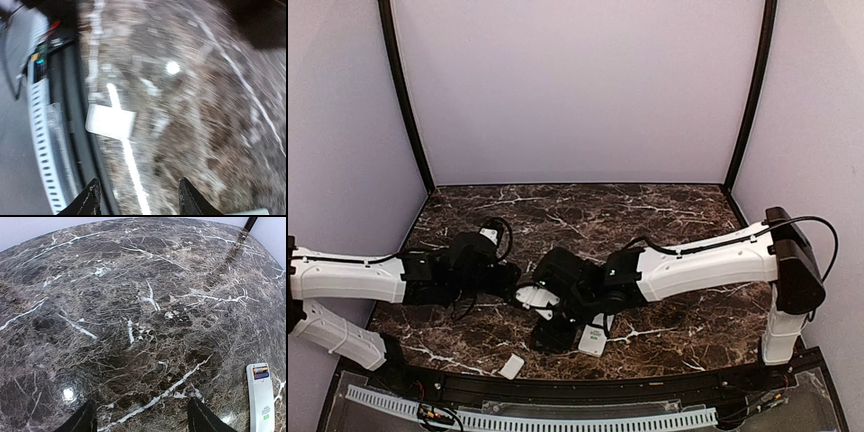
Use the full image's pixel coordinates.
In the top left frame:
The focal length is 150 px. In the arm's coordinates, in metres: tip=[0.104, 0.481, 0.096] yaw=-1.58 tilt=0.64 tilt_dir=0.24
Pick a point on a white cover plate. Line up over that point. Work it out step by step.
White cover plate: at (110, 122)
Where the gripper would land: (152, 163)
Gap right in the image ≈ -0.052 m
Gap up in the image ≈ 0.051 m
Image right, in the arm's axes = (cos(yaw), sin(yaw)) = (cos(-1.58), sin(-1.58)) = (-0.009, -1.000)
Image up, in the arm's axes = (-sin(yaw), cos(yaw)) = (1.000, -0.009)
Move = gap right * image right + gap up * image up = -0.052 * (-0.009, -1.000) + 0.051 * (1.000, -0.009) = (0.051, 0.052) m
Target = tip + move = (0.104, 0.481) + (0.051, 0.052) = (0.155, 0.533) m
Length of the move = sqrt(0.051^2 + 0.052^2) = 0.073 m
Lined up to begin with (within 0.02 m)? 0.073 >= 0.02, so no
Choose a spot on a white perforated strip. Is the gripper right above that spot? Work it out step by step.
White perforated strip: at (42, 134)
Where the gripper would land: (152, 163)
Gap right in the image ≈ -0.175 m
Gap up in the image ≈ 0.029 m
Image right, in the arm's axes = (cos(yaw), sin(yaw)) = (cos(-1.58), sin(-1.58)) = (-0.009, -1.000)
Image up, in the arm's axes = (-sin(yaw), cos(yaw)) = (1.000, -0.009)
Move = gap right * image right + gap up * image up = -0.175 * (-0.009, -1.000) + 0.029 * (1.000, -0.009) = (0.031, 0.175) m
Target = tip + move = (0.104, 0.481) + (0.031, 0.175) = (0.135, 0.656) m
Length of the move = sqrt(0.031^2 + 0.175^2) = 0.178 m
Lined up (within 0.02 m)? 0.178 >= 0.02, so no
